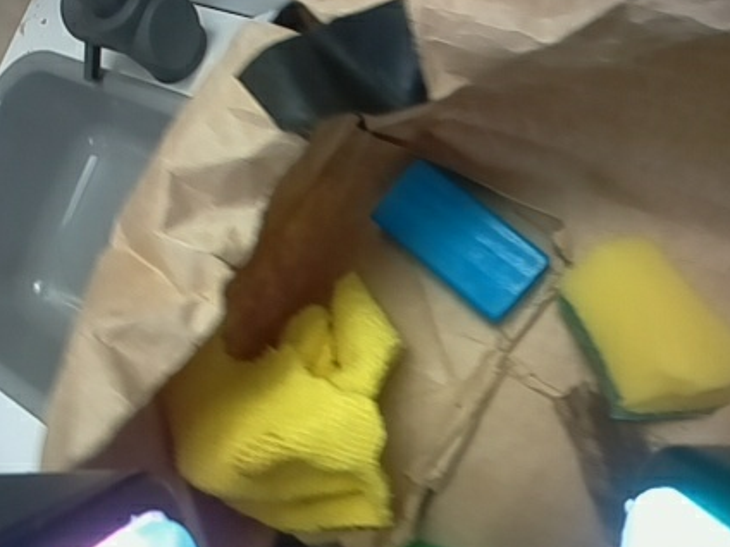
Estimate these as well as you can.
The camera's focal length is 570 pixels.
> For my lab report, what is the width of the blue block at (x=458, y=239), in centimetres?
3.0 cm.
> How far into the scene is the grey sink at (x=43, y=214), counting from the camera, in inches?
14.8 in.
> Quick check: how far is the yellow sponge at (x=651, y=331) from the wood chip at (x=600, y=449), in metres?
0.044 m.
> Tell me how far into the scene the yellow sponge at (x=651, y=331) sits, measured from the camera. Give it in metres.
0.163 m.
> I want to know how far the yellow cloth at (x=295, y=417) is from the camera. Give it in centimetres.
15.8 cm.
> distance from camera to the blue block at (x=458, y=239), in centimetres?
20.1 cm.
